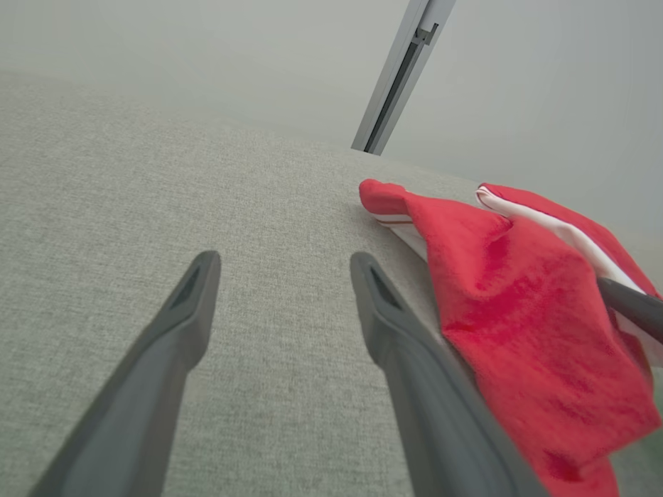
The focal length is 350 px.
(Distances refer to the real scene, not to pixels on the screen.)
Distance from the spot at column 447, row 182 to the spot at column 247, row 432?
Just about 349 millimetres.

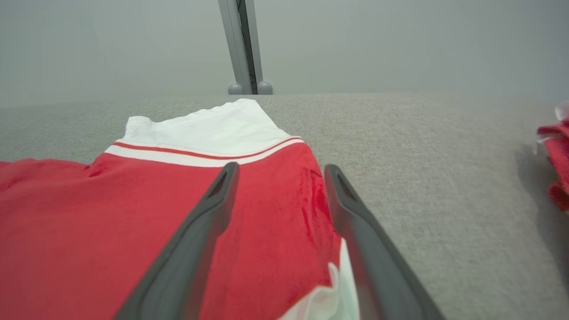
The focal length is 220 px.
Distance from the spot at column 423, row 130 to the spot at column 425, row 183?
Just about 70 millimetres.

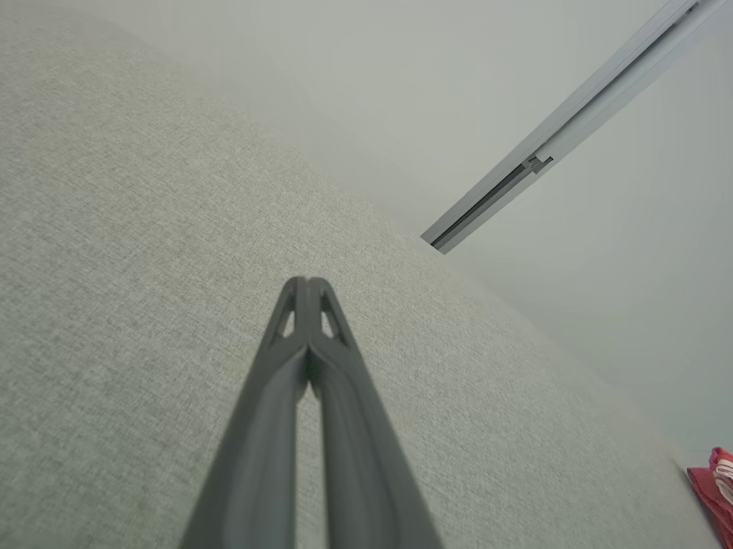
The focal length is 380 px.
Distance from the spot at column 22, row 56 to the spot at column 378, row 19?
Just about 507 millimetres.

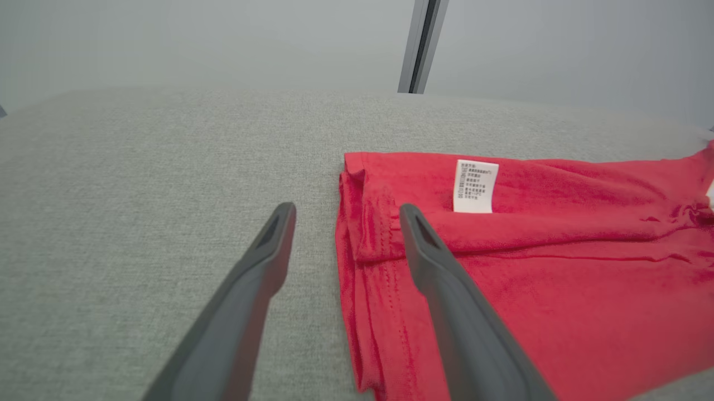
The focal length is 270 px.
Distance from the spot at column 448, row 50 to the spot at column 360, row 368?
Just about 704 millimetres.

